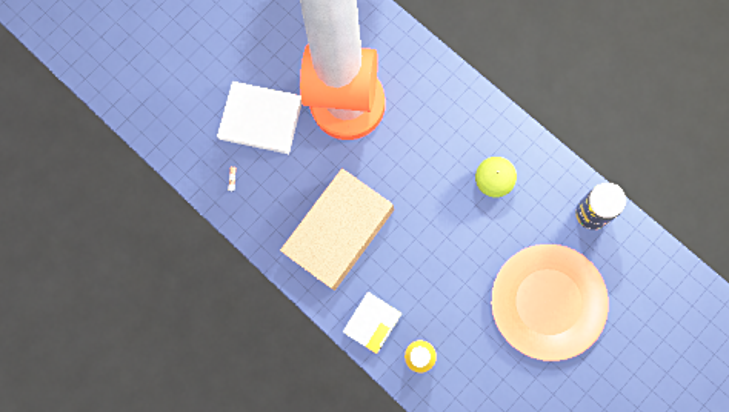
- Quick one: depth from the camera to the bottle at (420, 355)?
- Somewhere near 124 cm.
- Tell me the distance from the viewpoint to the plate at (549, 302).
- Looks like 139 cm.
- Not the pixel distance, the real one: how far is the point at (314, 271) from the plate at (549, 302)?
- Around 42 cm.
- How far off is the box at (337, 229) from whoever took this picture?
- 139 cm.
